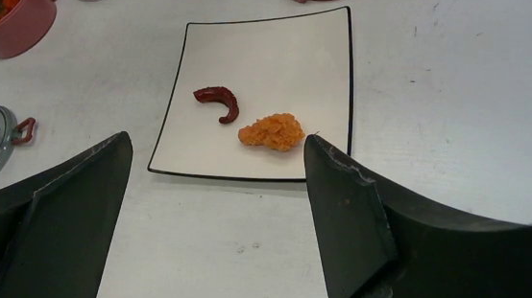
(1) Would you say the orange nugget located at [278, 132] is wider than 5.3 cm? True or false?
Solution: false
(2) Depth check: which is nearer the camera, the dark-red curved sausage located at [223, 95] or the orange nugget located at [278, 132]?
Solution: The orange nugget, by the look of it.
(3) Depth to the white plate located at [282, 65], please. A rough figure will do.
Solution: About 45 cm from the camera.
